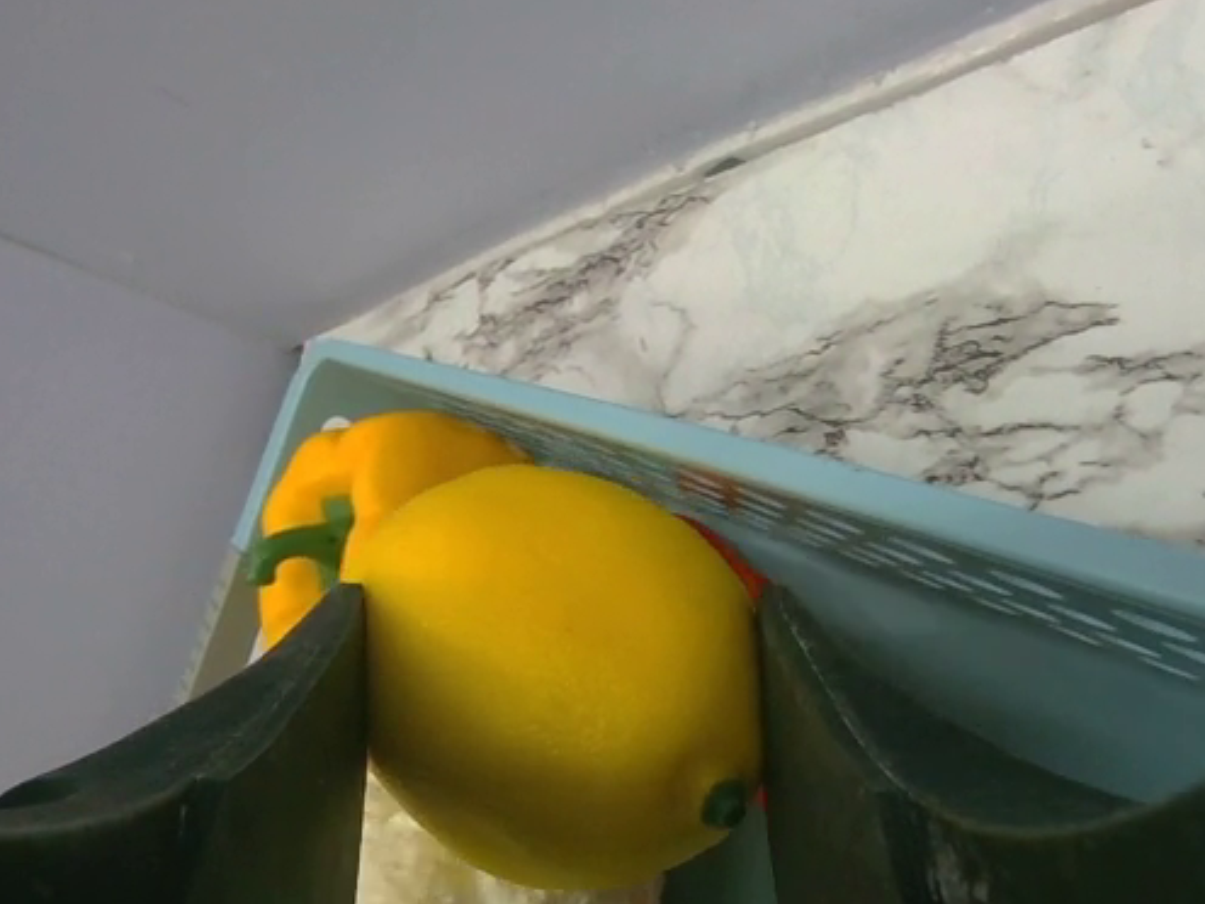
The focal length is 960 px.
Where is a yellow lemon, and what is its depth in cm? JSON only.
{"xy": [552, 679], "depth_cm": 11.9}
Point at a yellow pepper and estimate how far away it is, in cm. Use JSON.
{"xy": [360, 494], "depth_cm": 22.9}
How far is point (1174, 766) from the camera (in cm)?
15.4
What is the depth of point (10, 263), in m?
0.50
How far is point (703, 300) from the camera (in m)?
0.28
